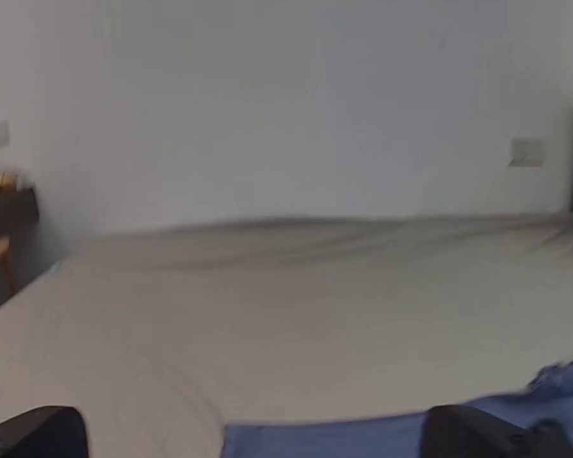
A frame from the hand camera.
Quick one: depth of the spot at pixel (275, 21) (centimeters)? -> approx. 111 centimeters
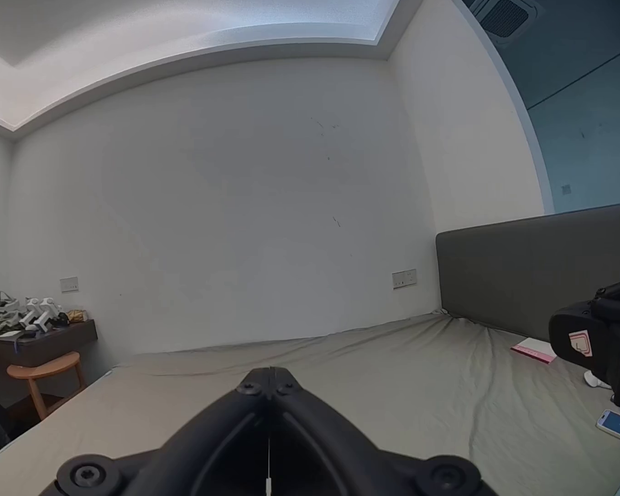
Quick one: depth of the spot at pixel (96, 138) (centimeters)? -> approx. 127 centimeters
